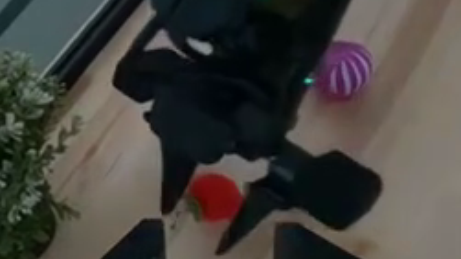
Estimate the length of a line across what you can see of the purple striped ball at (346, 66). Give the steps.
Physical size ≈ 4.7 cm
Opposite edges: (331, 98), (358, 45)
Size in pixels = √((358 - 331)² + (98 - 45)²) = 59 px
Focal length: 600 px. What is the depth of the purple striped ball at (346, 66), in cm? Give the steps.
Distance = focal length · physical size / size in pixels = 600 · 4.7 / 59 = 47.8 cm
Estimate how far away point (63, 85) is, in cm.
58.0
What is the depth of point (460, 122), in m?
0.482
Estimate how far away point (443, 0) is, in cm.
54.5
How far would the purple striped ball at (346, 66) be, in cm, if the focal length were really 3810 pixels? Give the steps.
Distance = focal length · physical size / size in pixels = 3810 · 4.7 / 59 = 303.5 cm
